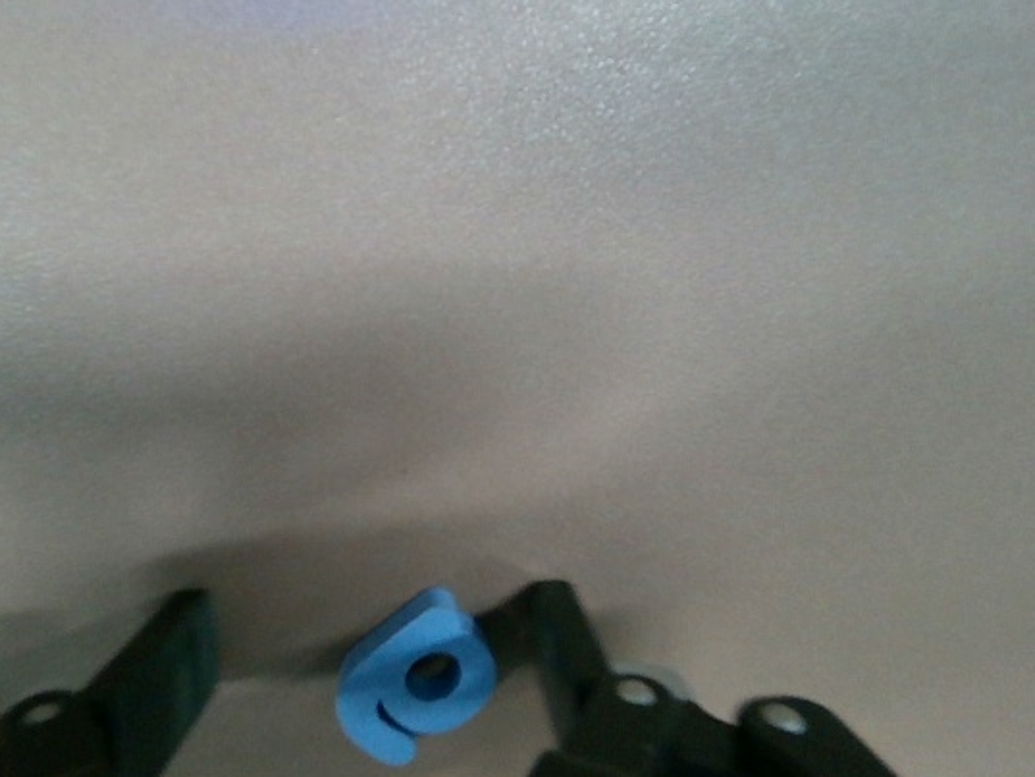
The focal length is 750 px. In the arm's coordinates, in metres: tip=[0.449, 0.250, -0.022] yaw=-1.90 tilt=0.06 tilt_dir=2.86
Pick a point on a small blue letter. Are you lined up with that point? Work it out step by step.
Small blue letter: at (419, 679)
Where the gripper would land: (373, 608)
Error right in the image ≈ 0.009 m
Error up in the image ≈ -0.005 m
Image right, in the arm's axes = (cos(yaw), sin(yaw)) = (cos(-1.90), sin(-1.90)) = (-0.323, -0.946)
Image up, in the arm's axes = (-sin(yaw), cos(yaw)) = (0.946, -0.323)
Move = error right × image right + error up × image up = 0.009 × (-0.323, -0.946) + (-0.005) × (0.946, -0.323) = (-0.008, -0.007) m
Target = tip + move = (0.449, 0.250) + (-0.008, -0.007) = (0.441, 0.243) m
Distance to move = √((-0.008)² + (-0.007)²) = 0.011 m
Lined up (within 0.02 m)? 0.011 < 0.02, so yes
